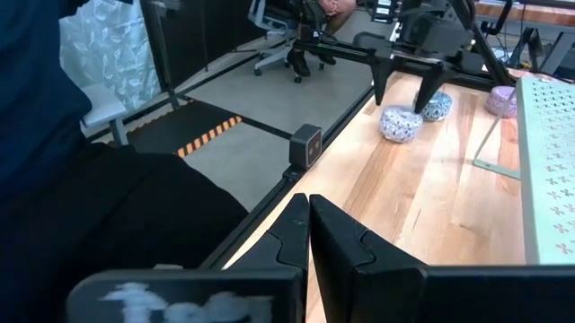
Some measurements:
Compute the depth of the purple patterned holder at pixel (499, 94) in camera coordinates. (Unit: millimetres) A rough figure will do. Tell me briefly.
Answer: 530 mm or so.
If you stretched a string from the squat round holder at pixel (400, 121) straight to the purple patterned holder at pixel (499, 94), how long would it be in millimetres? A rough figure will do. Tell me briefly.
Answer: That's roughly 241 mm.
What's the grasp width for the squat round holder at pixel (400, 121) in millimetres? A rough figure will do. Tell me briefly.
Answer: I'd say 58 mm.
